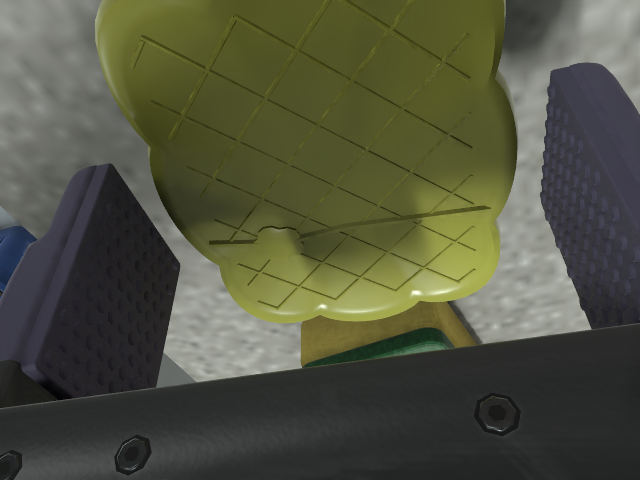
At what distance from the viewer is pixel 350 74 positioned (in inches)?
4.31

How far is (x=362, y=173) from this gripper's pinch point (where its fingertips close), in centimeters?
0.7

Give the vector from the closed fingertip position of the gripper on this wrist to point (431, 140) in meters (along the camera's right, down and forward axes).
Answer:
(0.021, -0.008, -0.009)

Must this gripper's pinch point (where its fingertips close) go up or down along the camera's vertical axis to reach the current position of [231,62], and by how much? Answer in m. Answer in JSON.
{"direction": "up", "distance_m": 0.021}

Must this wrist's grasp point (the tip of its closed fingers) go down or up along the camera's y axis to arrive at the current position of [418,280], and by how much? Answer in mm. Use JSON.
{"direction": "down", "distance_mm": 25}

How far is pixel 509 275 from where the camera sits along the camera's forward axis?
231 millimetres

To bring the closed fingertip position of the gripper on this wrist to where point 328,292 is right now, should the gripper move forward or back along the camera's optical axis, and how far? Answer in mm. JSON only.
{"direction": "forward", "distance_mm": 33}

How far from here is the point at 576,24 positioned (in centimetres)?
15.0

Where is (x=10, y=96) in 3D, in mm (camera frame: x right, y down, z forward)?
(-92, -42, 164)

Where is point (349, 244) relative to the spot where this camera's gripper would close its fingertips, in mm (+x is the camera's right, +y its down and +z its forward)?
(4, 15, 17)

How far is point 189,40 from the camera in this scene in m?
0.104

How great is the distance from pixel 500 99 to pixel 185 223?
0.079 meters

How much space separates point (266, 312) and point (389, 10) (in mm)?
98

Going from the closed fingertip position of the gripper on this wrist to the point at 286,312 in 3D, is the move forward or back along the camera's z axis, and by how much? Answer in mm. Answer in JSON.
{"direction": "forward", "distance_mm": 39}

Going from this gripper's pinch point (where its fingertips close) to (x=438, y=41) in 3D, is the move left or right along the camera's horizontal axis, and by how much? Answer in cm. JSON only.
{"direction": "right", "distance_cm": 1.9}

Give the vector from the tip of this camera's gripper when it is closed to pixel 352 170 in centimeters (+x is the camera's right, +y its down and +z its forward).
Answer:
(0.4, -0.3, -0.3)

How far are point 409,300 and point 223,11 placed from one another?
9.9cm

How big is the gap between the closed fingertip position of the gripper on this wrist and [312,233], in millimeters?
18

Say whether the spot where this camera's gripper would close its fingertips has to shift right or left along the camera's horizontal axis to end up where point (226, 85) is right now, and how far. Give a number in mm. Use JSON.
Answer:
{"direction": "left", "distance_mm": 22}

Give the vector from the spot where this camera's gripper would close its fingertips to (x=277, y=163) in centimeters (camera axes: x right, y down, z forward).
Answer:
(-1.3, -0.4, -0.4)
